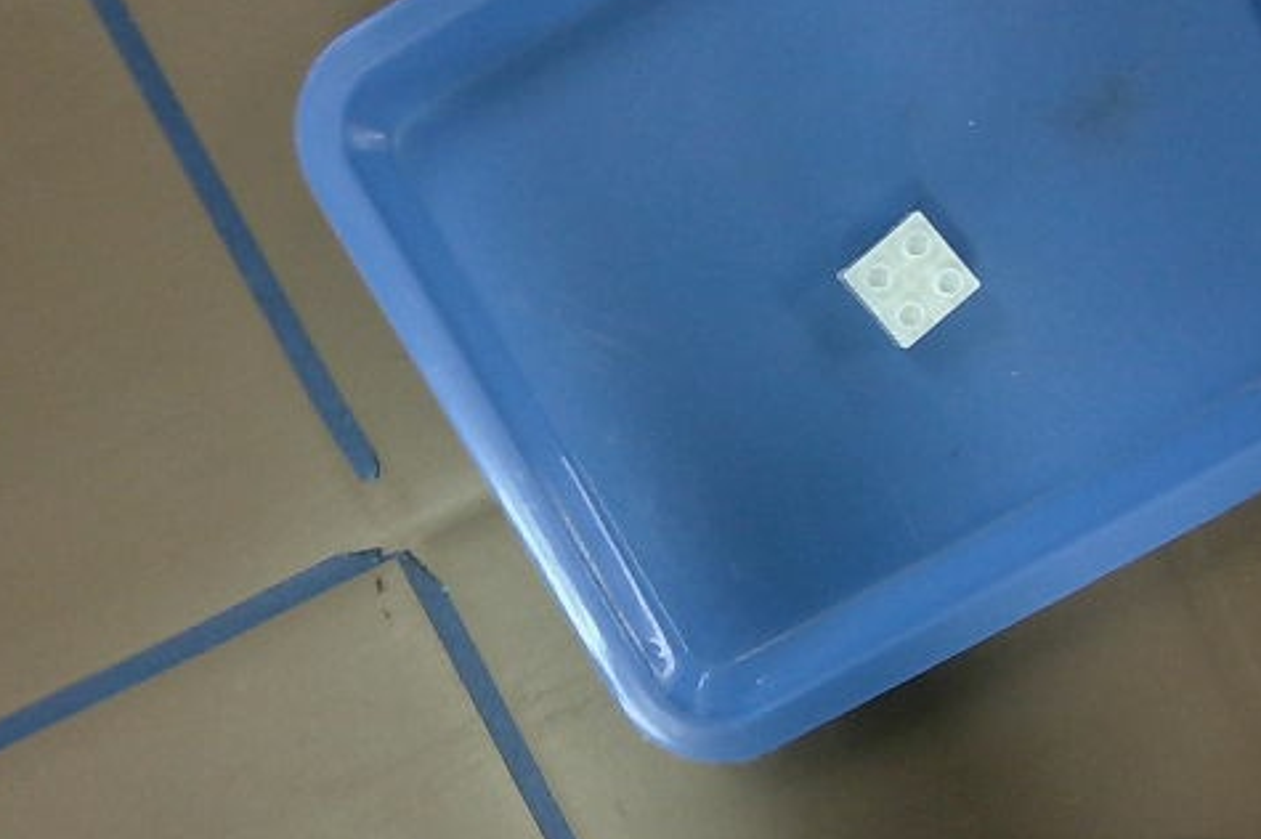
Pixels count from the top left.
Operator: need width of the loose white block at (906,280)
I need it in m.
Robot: 0.03 m
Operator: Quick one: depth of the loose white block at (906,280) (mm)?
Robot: 395 mm
